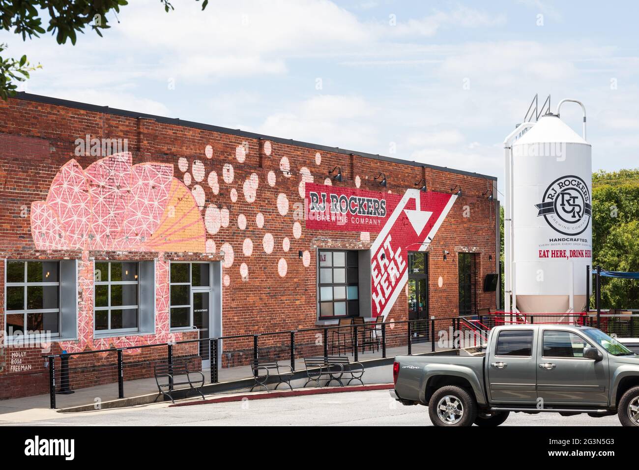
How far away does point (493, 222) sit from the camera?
32750mm

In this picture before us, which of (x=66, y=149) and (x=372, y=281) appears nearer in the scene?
(x=66, y=149)

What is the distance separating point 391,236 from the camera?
2697 centimetres

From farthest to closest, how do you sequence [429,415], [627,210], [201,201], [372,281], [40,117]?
[627,210] → [372,281] → [201,201] → [40,117] → [429,415]

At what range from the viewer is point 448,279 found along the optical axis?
29.5 m

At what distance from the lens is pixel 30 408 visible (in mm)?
14820

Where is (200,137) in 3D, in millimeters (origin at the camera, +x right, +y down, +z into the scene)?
(-3083, -2521, 20562)

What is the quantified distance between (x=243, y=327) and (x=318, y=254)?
4.18 meters

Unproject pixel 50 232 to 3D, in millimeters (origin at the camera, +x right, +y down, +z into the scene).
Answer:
(-5762, -58, 16984)

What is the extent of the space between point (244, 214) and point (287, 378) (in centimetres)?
490

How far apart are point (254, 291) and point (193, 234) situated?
275 cm

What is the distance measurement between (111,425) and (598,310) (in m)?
15.4

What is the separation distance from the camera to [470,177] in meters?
31.7

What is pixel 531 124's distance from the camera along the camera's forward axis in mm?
26375

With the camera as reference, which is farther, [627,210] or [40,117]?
[627,210]

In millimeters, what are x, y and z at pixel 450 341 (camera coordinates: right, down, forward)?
(4373, 3566, 26531)

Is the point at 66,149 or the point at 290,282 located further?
the point at 290,282

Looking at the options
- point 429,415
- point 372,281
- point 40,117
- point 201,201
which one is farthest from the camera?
point 372,281

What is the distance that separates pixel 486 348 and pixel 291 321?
11806 millimetres

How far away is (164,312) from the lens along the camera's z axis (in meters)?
19.5

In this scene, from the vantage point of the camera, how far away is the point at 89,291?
17.7m

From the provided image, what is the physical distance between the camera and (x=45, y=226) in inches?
666

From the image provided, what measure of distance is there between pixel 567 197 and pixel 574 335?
14087 mm
